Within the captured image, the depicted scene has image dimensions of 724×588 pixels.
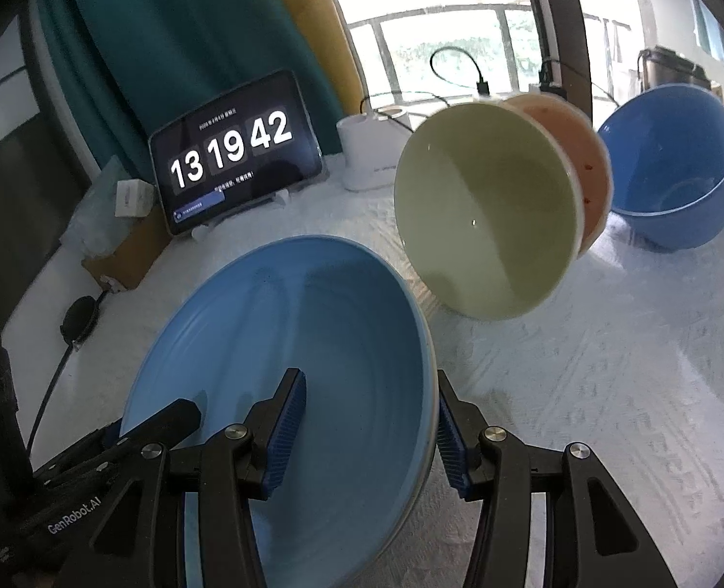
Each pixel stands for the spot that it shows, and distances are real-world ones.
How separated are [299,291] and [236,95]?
33.7 cm

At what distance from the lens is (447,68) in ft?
4.445

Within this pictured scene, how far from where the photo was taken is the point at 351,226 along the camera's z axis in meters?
0.271

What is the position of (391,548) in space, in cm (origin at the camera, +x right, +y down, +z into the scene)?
(1.2, 11.1, 9.4)

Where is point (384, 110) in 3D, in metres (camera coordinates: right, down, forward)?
(0.027, -0.229, 0.319)

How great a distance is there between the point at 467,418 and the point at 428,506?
0.198 feet

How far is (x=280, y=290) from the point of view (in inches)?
6.68

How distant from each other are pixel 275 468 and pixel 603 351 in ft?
0.551

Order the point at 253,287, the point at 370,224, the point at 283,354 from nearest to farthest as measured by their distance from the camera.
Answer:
the point at 283,354
the point at 253,287
the point at 370,224

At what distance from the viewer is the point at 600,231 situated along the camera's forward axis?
0.123 m

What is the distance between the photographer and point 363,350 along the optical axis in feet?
0.420

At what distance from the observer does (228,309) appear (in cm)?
17.7

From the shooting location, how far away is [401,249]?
230 mm

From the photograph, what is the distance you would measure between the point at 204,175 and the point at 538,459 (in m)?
0.438

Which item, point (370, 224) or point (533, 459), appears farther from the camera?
point (370, 224)

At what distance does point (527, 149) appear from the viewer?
0.114m

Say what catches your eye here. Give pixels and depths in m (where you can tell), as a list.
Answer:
- orange bowl (582,141): 0.114 m
- deep blue bowl (674,165)
- tilted cream bowl (490,213): 0.186 m

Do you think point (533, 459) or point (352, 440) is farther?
point (352, 440)
